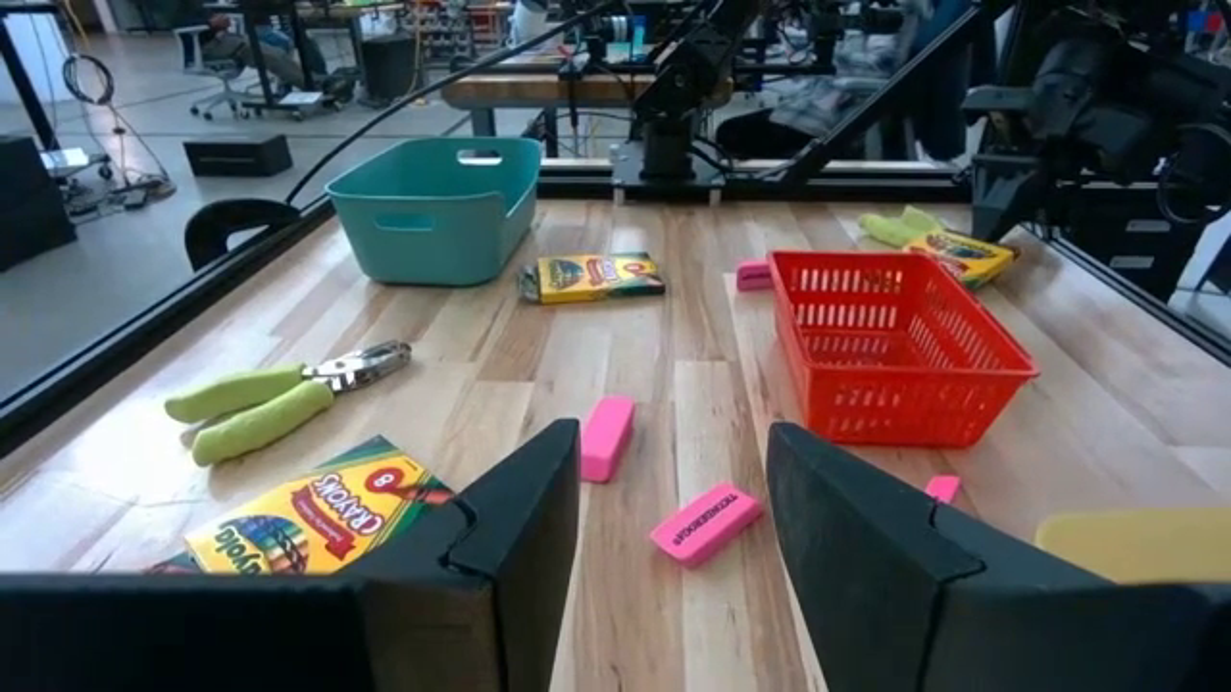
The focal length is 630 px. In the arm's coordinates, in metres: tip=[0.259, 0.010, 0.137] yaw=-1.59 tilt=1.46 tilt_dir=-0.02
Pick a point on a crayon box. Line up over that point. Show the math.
Crayon box: pixel (318, 510)
Going straight down, the gripper lands: below the picture
Error right in the picture ~ -0.153 m
Error up in the picture ~ 0.136 m
Picture right, in the arm's axes = (cos(yaw), sin(yaw)) = (cos(-1.59), sin(-1.59)) = (-0.019, -1.000)
Picture up, in the arm's axes = (-sin(yaw), cos(yaw)) = (1.000, -0.019)
Move = error right * picture right + error up * picture up = -0.153 * (-0.019, -1.000) + 0.136 * (1.000, -0.019) = (0.139, 0.150) m
Goal = tip + move = (0.259, 0.010) + (0.139, 0.150) = (0.398, 0.160) m
Length of the move = sqrt(0.139**2 + 0.150**2) = 0.205 m
Lined up before the move (within 0.02 m)? 0.205 >= 0.02, so no
